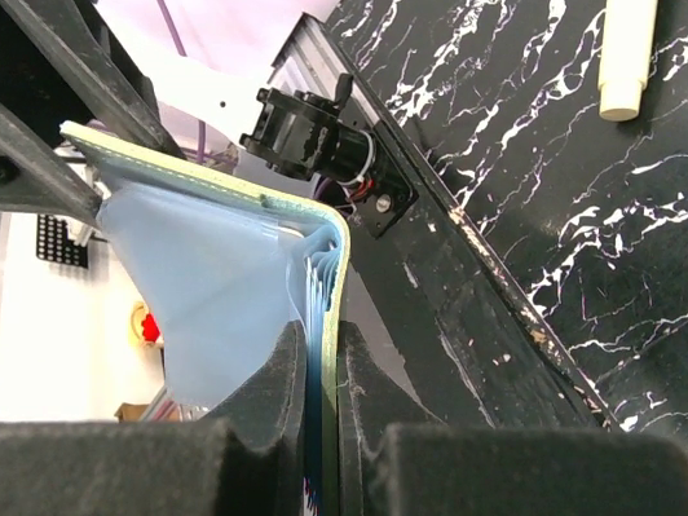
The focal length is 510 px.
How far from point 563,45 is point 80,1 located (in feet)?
1.276

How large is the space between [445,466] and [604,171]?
40.7 cm

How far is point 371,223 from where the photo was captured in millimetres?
564

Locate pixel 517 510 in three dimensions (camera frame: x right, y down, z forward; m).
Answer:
(0.010, 0.015, 0.030)

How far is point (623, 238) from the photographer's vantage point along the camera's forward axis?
0.363m

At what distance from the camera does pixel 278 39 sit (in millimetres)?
780

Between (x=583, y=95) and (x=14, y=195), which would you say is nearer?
(x=14, y=195)

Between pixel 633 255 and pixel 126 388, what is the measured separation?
2610mm

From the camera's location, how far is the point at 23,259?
101.20 inches

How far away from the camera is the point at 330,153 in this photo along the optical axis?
0.530 m

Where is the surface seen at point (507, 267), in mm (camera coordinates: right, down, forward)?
(137, 8, 428)

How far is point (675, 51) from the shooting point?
0.363 metres

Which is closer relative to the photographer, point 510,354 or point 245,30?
point 510,354

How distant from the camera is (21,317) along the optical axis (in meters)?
2.362

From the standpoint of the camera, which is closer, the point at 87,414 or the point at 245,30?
the point at 245,30

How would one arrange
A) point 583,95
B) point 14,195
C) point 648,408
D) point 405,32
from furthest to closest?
point 405,32 → point 583,95 → point 648,408 → point 14,195

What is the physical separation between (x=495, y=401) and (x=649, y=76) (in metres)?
0.271

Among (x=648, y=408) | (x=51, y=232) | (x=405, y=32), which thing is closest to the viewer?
(x=648, y=408)

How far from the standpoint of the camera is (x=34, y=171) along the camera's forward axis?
0.129 metres

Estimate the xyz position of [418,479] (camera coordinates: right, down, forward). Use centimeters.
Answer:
(0.5, 1.4, 3.1)

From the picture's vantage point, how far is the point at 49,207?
0.159 m

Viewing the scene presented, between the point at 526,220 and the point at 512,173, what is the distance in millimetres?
46

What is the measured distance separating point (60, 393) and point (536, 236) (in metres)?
2.441
